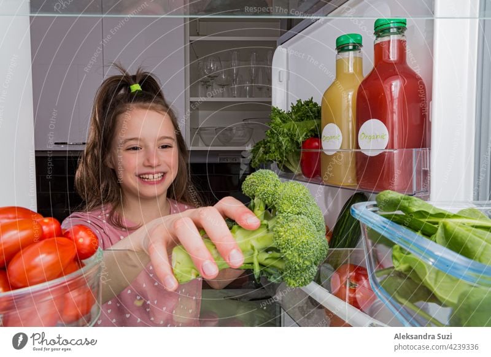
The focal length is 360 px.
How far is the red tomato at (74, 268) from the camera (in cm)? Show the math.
Opposite edges: (62, 273), (82, 263)
Physical size ≈ 1.9 cm
Size in pixels = √((82 − 62)² + (273 − 263)²) = 22 px
Distance = focal length × physical size / size in pixels = 360 × 1.9 / 22 = 31.1 cm
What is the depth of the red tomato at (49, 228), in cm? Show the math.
Opposite edges: (41, 228), (60, 225)
Physical size ≈ 1.7 cm
Size in pixels = √((60 − 41)² + (228 − 225)²) = 19 px
Distance = focal length × physical size / size in pixels = 360 × 1.7 / 19 = 32.2 cm
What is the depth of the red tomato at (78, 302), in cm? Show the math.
Opposite edges: (78, 287), (78, 320)
Physical size ≈ 2.8 cm
Size in pixels = 320 − 287 = 33 px
Distance = focal length × physical size / size in pixels = 360 × 2.8 / 33 = 30.5 cm
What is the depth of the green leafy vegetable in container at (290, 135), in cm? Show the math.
Opposite edges: (312, 98), (279, 167)
Physical size ≈ 9.1 cm
Size in pixels = √((312 − 279)² + (167 − 98)²) = 76 px
Distance = focal length × physical size / size in pixels = 360 × 9.1 / 76 = 43.1 cm
